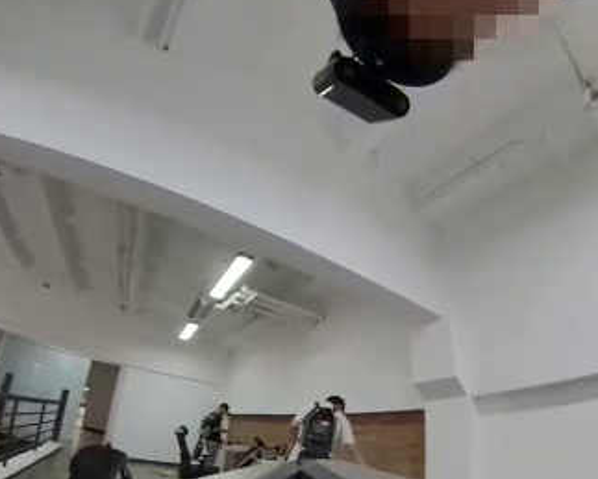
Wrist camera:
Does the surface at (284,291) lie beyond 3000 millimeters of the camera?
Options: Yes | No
Yes
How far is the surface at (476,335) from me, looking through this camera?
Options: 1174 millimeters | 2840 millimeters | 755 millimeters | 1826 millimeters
1826 millimeters
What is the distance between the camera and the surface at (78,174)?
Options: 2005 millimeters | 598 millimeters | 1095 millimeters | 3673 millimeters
1095 millimeters
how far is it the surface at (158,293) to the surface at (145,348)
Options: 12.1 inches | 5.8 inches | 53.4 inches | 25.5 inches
53.4 inches
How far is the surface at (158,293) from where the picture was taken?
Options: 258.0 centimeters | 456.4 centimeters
456.4 centimeters
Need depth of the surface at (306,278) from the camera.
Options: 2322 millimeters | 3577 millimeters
3577 millimeters
